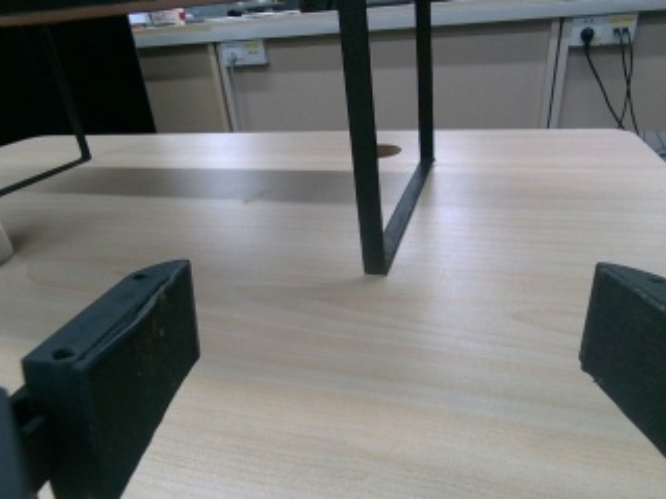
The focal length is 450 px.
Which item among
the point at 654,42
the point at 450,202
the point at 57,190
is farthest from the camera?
the point at 654,42

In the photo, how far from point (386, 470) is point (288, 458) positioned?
44 mm

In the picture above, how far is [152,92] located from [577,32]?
1.493 m

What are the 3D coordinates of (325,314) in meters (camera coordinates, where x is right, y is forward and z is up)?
(-0.004, 0.290, -0.042)

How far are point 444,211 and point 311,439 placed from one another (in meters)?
0.261

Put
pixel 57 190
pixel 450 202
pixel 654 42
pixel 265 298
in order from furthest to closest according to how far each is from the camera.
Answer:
pixel 654 42, pixel 57 190, pixel 450 202, pixel 265 298

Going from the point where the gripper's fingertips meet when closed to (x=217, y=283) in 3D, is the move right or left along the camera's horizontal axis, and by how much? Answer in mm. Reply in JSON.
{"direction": "left", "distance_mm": 97}

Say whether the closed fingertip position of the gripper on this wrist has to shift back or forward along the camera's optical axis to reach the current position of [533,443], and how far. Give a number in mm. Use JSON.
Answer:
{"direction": "forward", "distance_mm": 82}

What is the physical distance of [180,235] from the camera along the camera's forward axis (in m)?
0.415

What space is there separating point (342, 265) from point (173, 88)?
161.5 centimetres

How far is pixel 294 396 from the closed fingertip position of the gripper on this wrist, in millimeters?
143

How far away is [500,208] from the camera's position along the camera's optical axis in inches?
15.83

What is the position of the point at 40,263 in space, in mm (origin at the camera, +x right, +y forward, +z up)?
(-251, 393, -12)

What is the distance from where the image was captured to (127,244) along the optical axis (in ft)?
1.345

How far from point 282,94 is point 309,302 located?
1.413 meters

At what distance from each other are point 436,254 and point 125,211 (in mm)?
330

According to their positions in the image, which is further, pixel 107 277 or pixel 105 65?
pixel 105 65

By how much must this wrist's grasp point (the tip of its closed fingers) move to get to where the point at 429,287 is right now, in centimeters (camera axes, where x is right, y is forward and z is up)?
(5.4, 19.3, -2.0)

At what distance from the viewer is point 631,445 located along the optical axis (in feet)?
0.617

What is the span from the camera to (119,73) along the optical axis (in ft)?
5.003

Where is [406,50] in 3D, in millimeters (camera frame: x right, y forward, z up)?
(226, 1373, 607)

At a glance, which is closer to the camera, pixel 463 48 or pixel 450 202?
pixel 450 202

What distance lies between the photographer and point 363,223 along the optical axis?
31.5 cm

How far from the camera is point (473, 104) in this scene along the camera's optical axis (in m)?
1.464

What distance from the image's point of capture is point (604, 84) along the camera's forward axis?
139.2cm

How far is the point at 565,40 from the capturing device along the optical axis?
53.80 inches

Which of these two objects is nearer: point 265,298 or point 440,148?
point 265,298
